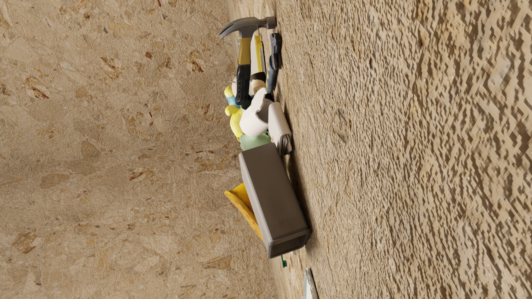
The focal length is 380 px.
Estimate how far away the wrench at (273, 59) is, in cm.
89.4
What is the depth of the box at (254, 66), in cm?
115.6
